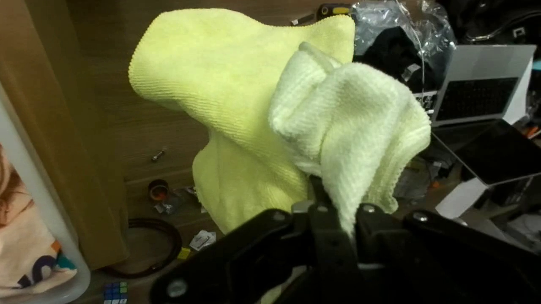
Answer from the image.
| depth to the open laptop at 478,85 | 89 centimeters |
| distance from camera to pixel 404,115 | 13 centimeters |
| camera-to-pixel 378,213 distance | 13 centimeters |
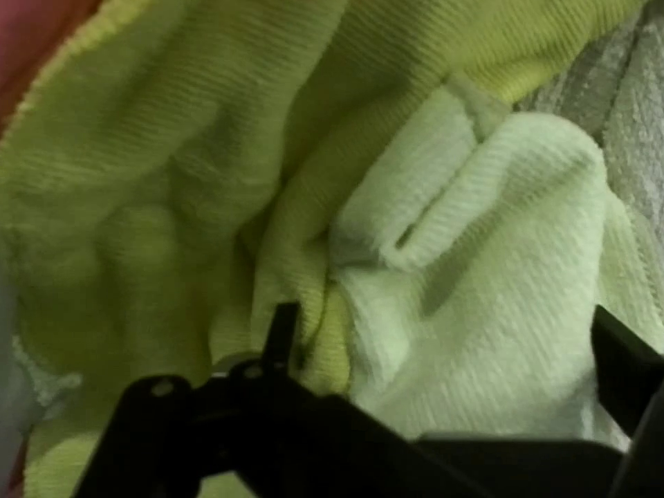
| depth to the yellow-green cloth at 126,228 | 14 centimeters |
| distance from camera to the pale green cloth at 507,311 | 12 centimeters |
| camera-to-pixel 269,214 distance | 15 centimeters |
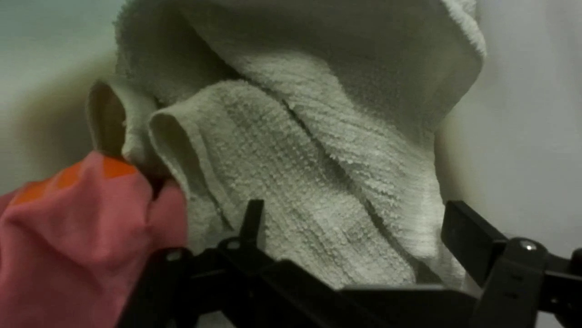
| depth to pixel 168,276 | 10 centimeters |
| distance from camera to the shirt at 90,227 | 13 centimeters |
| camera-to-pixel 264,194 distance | 15 centimeters |
